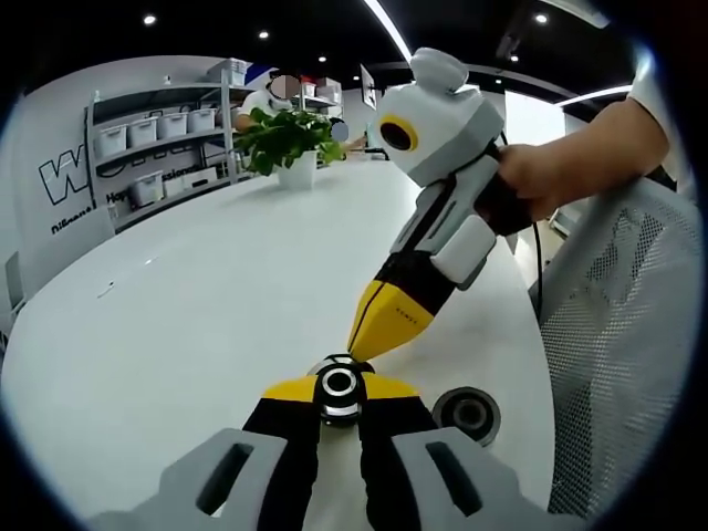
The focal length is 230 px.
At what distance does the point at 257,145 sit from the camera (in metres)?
0.633

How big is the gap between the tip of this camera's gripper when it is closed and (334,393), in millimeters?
16

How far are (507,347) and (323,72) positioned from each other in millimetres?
5316

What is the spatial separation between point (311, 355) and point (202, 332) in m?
0.108

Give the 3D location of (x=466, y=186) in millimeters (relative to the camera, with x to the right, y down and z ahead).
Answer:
(62, -46, 108)

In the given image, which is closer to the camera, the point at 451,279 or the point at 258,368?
the point at 451,279

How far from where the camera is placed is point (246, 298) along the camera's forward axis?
226 mm

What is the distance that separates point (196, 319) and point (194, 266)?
0.138 meters

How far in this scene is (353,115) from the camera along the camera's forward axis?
468.8 centimetres

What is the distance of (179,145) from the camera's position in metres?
1.637

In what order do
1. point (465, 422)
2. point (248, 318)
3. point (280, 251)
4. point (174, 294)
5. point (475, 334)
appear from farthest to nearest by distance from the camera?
point (280, 251)
point (174, 294)
point (248, 318)
point (475, 334)
point (465, 422)

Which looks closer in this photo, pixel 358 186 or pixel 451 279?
pixel 451 279

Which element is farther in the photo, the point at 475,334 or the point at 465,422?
the point at 475,334

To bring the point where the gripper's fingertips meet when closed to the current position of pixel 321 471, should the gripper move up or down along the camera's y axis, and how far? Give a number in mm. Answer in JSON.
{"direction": "down", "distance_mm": 47}

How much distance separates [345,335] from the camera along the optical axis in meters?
0.181

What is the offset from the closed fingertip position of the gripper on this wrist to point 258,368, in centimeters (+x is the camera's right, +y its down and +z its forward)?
(-7.1, 1.2, 3.5)

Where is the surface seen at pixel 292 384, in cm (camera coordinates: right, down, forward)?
(-2.6, 5.0, 9.4)

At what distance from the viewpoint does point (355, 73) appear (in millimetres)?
3828

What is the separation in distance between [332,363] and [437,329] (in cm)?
9.5

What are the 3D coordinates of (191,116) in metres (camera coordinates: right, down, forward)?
(-1.464, -1.428, 1.422)

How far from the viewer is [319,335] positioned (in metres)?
0.181

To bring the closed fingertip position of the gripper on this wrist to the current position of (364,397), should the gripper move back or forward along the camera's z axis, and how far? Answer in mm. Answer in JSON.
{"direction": "back", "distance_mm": 28}

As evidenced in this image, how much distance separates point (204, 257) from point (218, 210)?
1.126 ft

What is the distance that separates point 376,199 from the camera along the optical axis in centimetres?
55.5

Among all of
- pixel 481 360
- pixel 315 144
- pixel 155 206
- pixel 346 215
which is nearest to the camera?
pixel 481 360

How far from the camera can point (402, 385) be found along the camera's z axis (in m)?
0.095

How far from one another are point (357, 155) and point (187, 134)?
1.589m
